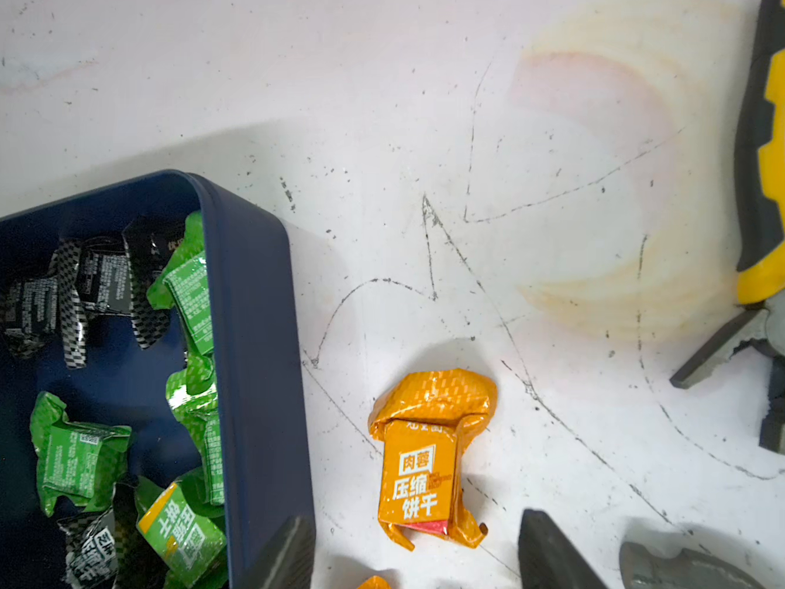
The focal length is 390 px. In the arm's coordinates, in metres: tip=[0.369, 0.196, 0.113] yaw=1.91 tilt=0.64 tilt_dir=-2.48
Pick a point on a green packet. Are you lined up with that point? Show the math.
Green packet: at (181, 524)
Going straight down, the gripper lands at: (455, 464)
Error right in the image ≈ -0.138 m
Error up in the image ≈ -0.035 m
Image right, in the arm's axes = (cos(yaw), sin(yaw)) = (cos(1.91), sin(1.91)) = (-0.333, 0.943)
Image up, in the arm's axes = (-sin(yaw), cos(yaw)) = (-0.943, -0.333)
Move = error right * image right + error up * image up = -0.138 * (-0.333, 0.943) + (-0.035) * (-0.943, -0.333) = (0.079, -0.118) m
Goal = tip + move = (0.369, 0.196) + (0.079, -0.118) = (0.448, 0.078) m
Distance to move = sqrt(0.079^2 + (-0.118)^2) = 0.142 m
Lined up (within 0.02 m)? 0.142 >= 0.02, so no
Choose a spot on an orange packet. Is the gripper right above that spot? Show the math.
Orange packet: at (435, 412)
Going straight down, the gripper lands at: (455, 464)
Error right in the image ≈ -0.010 m
Error up in the image ≈ 0.020 m
Image right, in the arm's axes = (cos(yaw), sin(yaw)) = (cos(1.91), sin(1.91)) = (-0.333, 0.943)
Image up, in the arm's axes = (-sin(yaw), cos(yaw)) = (-0.943, -0.333)
Move = error right * image right + error up * image up = -0.010 * (-0.333, 0.943) + 0.020 * (-0.943, -0.333) = (-0.016, -0.016) m
Goal = tip + move = (0.369, 0.196) + (-0.016, -0.016) = (0.353, 0.180) m
Distance to move = sqrt((-0.016)^2 + (-0.016)^2) = 0.023 m
Lined up (within 0.02 m)? 0.023 >= 0.02, so no
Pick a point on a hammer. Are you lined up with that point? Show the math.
Hammer: at (708, 585)
Going straight down, the gripper lands at: (455, 464)
Error right in the image ≈ 0.094 m
Error up in the image ≈ -0.036 m
Image right, in the arm's axes = (cos(yaw), sin(yaw)) = (cos(1.91), sin(1.91)) = (-0.333, 0.943)
Image up, in the arm's axes = (-sin(yaw), cos(yaw)) = (-0.943, -0.333)
Move = error right * image right + error up * image up = 0.094 * (-0.333, 0.943) + (-0.036) * (-0.943, -0.333) = (0.003, 0.101) m
Goal = tip + move = (0.369, 0.196) + (0.003, 0.101) = (0.372, 0.297) m
Distance to move = sqrt(0.003^2 + 0.101^2) = 0.101 m
Lined up (within 0.02 m)? 0.101 >= 0.02, so no
